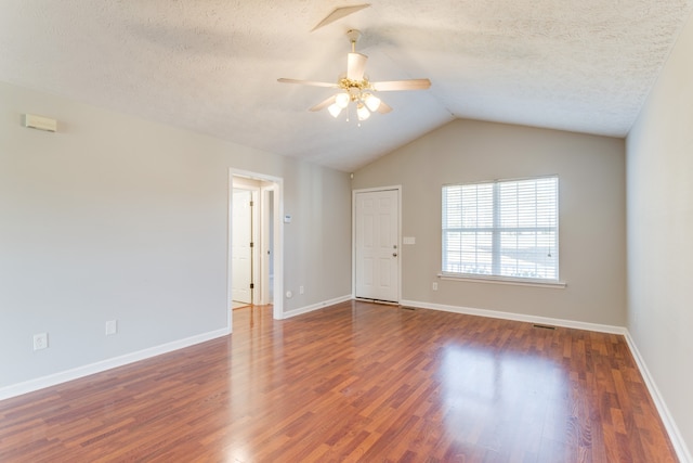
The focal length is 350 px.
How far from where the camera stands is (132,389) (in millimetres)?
2908

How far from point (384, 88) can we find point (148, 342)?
3433mm

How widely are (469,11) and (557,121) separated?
8.91 ft

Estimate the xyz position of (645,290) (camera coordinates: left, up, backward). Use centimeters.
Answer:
(-276, -54, -319)

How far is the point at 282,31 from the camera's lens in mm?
2682

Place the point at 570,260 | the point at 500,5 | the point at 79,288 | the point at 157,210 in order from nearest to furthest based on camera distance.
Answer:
the point at 500,5, the point at 79,288, the point at 157,210, the point at 570,260

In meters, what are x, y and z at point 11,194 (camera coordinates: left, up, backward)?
(2.68, 0.29, -2.77)

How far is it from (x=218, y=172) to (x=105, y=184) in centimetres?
127

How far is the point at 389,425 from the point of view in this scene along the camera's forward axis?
2.35 metres

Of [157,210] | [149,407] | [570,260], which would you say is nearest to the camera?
[149,407]

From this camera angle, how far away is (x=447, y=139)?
571 centimetres

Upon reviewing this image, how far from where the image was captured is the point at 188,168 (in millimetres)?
4027

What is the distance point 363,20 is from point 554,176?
11.8 feet

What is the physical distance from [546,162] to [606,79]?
220cm

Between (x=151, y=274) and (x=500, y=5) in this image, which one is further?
(x=151, y=274)

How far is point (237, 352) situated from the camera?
3785 millimetres

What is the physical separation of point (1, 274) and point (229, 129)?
8.18 feet

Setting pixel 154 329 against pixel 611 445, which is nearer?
pixel 611 445

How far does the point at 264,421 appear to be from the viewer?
2.41 metres

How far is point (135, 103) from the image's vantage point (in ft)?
11.0

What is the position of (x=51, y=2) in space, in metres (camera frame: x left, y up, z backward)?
(1.80, 1.40, -2.12)

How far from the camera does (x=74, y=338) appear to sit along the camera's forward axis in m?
3.11

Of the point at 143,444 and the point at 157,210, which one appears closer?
the point at 143,444
